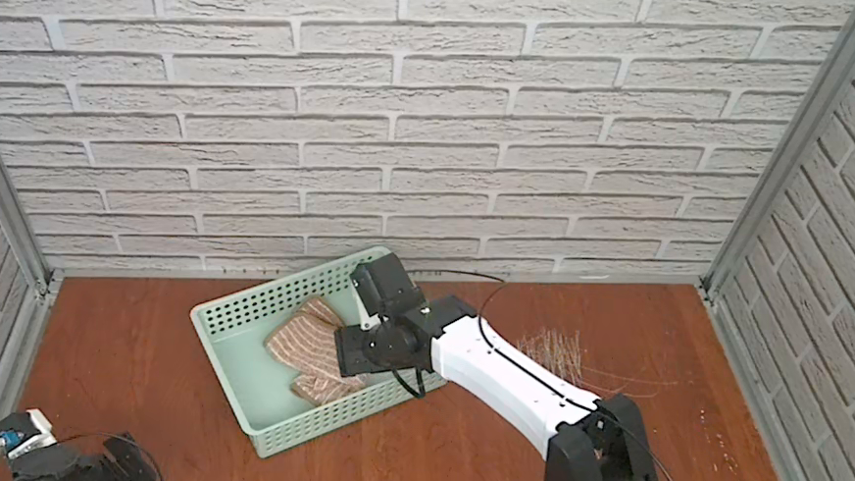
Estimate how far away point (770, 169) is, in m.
1.079
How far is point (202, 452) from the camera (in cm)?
102.3
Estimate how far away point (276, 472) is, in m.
0.998
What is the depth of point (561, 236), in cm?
120.7
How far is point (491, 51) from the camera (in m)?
0.958
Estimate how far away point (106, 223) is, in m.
1.188
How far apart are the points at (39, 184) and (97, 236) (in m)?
0.126
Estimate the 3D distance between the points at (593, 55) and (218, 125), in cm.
53.5
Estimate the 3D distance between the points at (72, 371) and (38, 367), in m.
0.063
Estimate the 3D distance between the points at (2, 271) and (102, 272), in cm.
16.6
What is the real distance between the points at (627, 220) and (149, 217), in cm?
79.3
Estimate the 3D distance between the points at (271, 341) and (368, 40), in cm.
45.3
